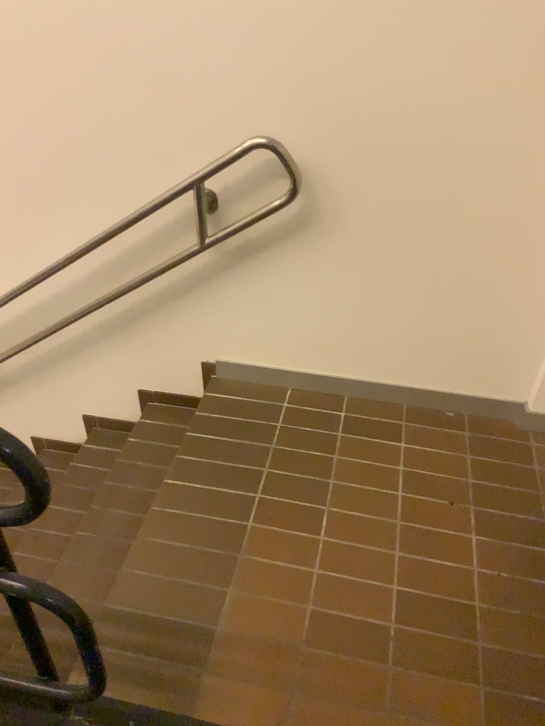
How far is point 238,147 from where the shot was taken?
171 centimetres

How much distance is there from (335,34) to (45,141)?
3.06ft

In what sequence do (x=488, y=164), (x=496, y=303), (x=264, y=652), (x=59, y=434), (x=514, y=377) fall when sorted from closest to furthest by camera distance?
(x=264, y=652) < (x=488, y=164) < (x=496, y=303) < (x=514, y=377) < (x=59, y=434)

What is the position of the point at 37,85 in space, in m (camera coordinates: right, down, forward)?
(-0.68, -0.78, 1.73)

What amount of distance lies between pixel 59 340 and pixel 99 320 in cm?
22

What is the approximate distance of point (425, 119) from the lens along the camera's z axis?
156cm

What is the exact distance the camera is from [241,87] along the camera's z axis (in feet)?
5.30

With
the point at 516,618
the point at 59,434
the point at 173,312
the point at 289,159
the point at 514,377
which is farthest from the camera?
the point at 59,434

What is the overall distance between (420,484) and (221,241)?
38.4 inches

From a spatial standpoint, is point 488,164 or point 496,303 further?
point 496,303

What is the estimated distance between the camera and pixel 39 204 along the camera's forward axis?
1981mm

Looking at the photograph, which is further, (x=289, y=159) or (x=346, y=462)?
(x=346, y=462)

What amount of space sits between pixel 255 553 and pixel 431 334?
2.91 feet

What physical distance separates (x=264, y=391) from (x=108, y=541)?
732mm

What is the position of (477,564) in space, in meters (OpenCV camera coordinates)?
(0.55, 0.56, 1.61)

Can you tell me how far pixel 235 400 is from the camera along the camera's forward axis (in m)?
2.15

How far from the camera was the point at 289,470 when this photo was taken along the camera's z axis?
1868 millimetres

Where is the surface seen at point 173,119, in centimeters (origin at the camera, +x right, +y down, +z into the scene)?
(-28, -67, 171)

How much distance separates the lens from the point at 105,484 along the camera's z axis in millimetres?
2154

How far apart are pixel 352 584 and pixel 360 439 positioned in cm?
54

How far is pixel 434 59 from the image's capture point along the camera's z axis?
1.47 meters

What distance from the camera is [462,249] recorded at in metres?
1.75
